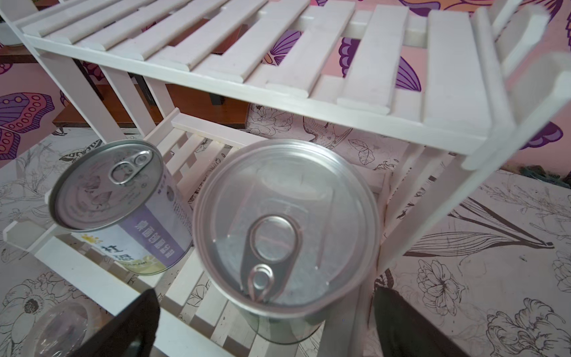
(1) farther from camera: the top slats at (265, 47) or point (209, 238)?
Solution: top slats at (265, 47)
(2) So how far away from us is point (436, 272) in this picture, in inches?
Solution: 12.9
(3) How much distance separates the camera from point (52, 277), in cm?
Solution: 31.1
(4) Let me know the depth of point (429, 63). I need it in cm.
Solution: 10.7
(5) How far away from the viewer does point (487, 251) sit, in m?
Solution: 0.345
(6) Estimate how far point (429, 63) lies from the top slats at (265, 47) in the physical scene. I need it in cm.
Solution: 7.8
